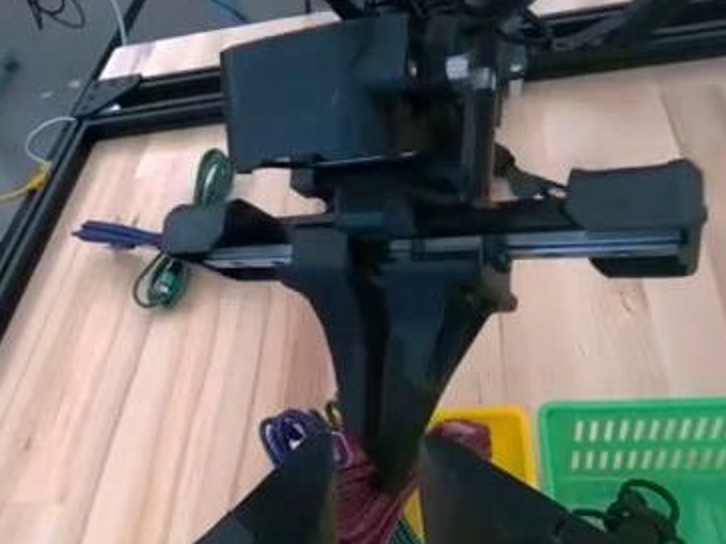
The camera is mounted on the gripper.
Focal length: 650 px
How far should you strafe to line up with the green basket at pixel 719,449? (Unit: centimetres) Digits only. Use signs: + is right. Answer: 18.7
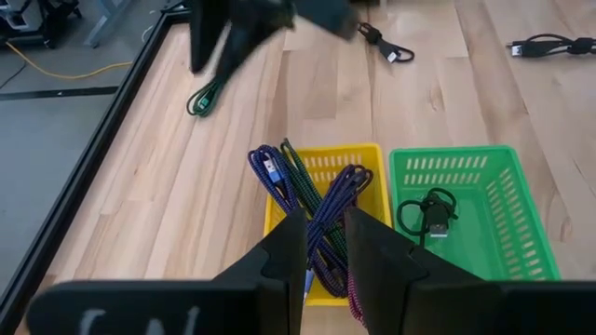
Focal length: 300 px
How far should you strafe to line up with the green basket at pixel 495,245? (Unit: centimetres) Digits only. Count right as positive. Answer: 17.6
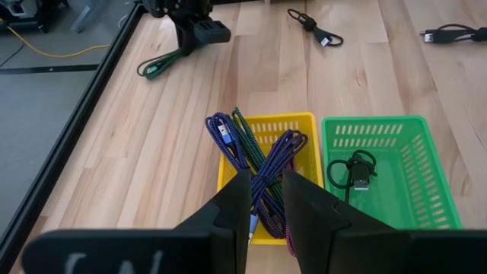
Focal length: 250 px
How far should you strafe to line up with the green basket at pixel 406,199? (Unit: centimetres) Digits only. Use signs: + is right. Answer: 17.7
